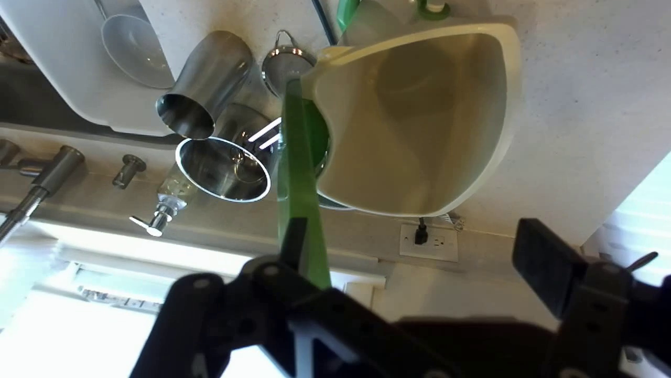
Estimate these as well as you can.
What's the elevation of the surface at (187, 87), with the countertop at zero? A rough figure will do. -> 137 millimeters
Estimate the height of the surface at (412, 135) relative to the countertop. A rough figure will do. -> 76 millimeters
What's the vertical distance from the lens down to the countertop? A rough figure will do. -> 514 millimeters
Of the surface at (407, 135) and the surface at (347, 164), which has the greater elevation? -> the surface at (347, 164)
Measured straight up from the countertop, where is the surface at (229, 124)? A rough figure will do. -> 52 millimeters
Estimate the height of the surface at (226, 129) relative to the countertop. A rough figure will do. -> 69 millimeters
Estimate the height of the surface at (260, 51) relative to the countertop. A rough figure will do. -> 0 millimeters
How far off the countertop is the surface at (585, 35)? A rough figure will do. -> 0 millimeters
